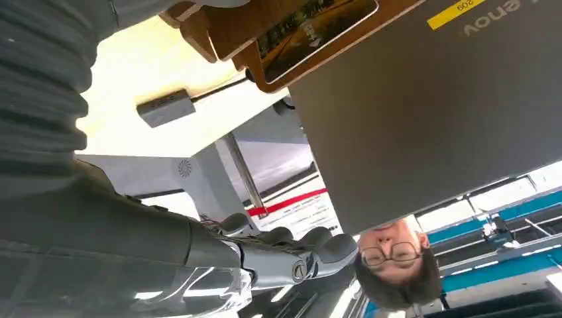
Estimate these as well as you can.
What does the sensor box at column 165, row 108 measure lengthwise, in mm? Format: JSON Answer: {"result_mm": 69}
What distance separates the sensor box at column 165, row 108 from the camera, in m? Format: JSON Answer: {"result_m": 0.391}
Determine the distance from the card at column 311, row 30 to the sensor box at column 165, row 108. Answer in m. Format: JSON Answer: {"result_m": 0.311}
